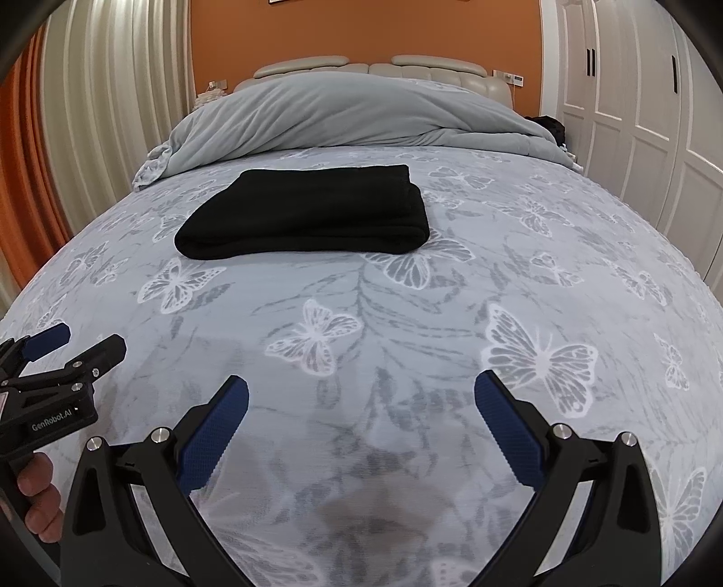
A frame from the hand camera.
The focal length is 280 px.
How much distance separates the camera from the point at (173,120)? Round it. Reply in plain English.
Maybe 57 in.
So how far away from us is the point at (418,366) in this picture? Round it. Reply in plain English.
Looks like 7 in.
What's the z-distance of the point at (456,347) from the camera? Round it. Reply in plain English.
Its depth is about 8 in.
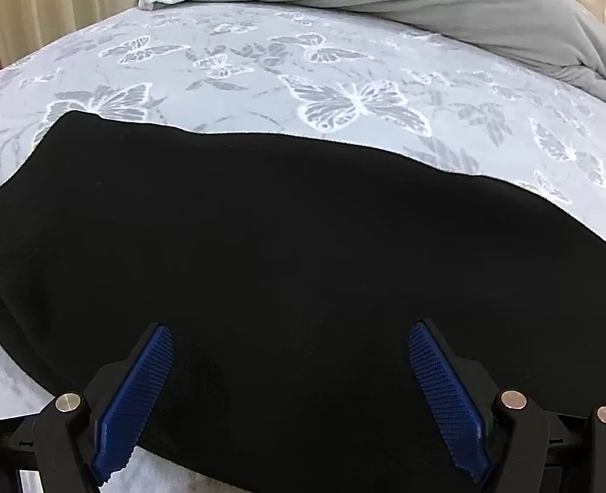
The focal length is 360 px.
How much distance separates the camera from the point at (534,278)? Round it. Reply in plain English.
Maybe 7 in.
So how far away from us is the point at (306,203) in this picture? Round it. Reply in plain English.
Looks like 8 in.
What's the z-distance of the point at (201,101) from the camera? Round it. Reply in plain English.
Its depth is about 12 in.
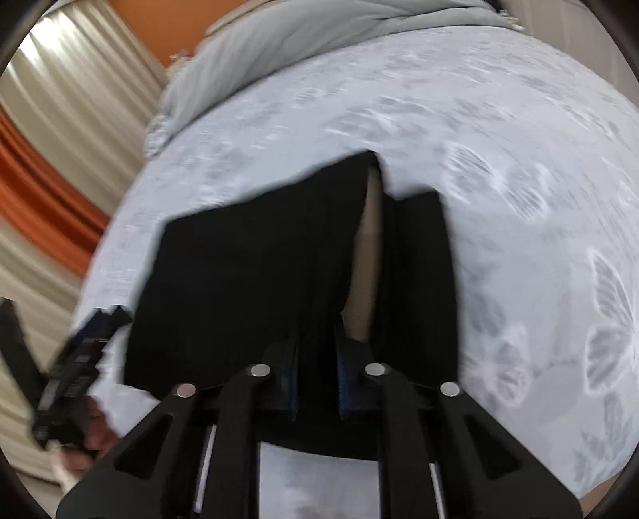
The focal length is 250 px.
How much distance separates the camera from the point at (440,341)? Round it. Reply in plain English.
Maybe 5 in.
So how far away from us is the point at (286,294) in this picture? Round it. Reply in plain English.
Looks like 7 in.
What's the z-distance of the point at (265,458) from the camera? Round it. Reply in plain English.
Its depth is about 5 in.
